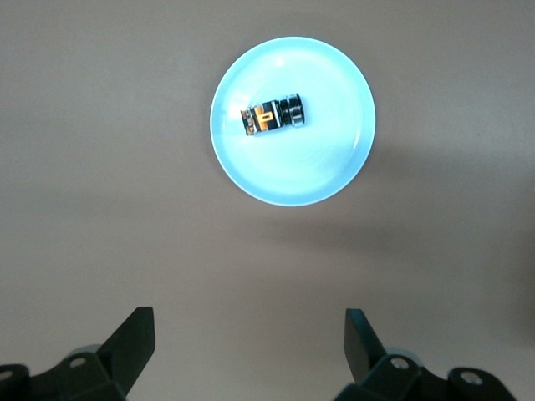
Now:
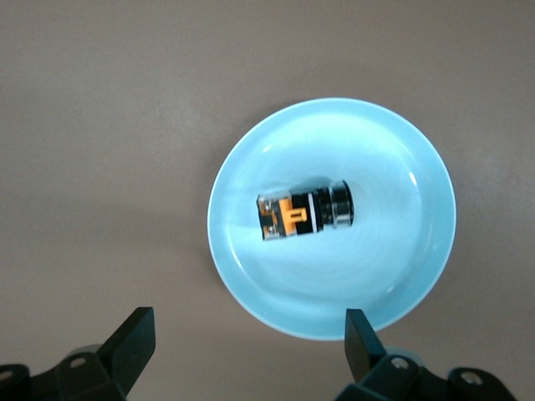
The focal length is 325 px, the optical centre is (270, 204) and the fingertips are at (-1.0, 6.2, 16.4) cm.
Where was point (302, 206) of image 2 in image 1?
[269, 111]
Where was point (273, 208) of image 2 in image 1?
[251, 113]
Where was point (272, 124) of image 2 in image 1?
[246, 59]
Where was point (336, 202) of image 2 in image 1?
[292, 107]
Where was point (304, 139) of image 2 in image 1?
[269, 68]
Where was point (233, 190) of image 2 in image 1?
[225, 110]
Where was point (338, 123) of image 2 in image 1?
[291, 54]
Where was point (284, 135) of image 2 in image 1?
[256, 67]
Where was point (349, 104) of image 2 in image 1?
[297, 40]
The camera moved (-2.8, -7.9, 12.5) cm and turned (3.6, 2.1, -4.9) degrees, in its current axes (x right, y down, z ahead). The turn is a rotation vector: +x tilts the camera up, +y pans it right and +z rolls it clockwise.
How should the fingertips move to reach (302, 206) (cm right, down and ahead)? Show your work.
Same point in image 1: (269, 111)
Lens distortion: small
Corrected for the turn = (269, 111) rotated by (-3.6, -2.1, 4.9) degrees = (264, 132)
Shift in y = 132 - 206 = -74 px
Pixels from centre = 132 - 204 = -72 px
Depth = (focal length · move down - pixels from centre · move ahead) / shift = (325 · (-7.9) - (-72) · 12.5) / (-74) = (-2567.5 - (-900)) / (-74) = -1667.5 / (-74) = 22.5 cm
Right of the camera = (x - centre x) · depth / focal length = (302 - 270) · 22.5 / 325 = 2.2 cm
Down from the camera = (y - centre y) · depth / focal length = (206 - 204) · 22.5 / 325 = 0.1 cm
Offset = (right, down, depth) - fingertips = (2.2, 0.1, 22.5) - (-1.0, 6.2, 16.4) = (3.2, -6.1, 6.1) cm
Would closing now pinch that exact spot? no
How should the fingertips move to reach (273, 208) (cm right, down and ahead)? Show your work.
Same point in image 1: (251, 113)
Lens distortion: small
Corrected for the turn = (251, 113) rotated by (-3.6, -2.1, 4.9) degrees = (246, 133)
Shift in y = 133 - 208 = -75 px
Pixels from centre = 133 - 204 = -71 px
Depth = (focal length · move down - pixels from centre · move ahead) / shift = (325 · (-7.9) - (-71) · 12.5) / (-75) = (-2567.5 - (-887.5)) / (-75) = -1680 / (-75) = 22.4 cm
Right of the camera = (x - centre x) · depth / focal length = (273 - 270) · 22.4 / 325 = 0.2 cm
Down from the camera = (y - centre y) · depth / focal length = (208 - 204) · 22.4 / 325 = 0.3 cm
Offset = (right, down, depth) - fingertips = (0.2, 0.3, 22.4) - (-1.0, 6.2, 16.4) = (1.2, -5.9, 6.0) cm
Would closing now pinch that exact spot? no
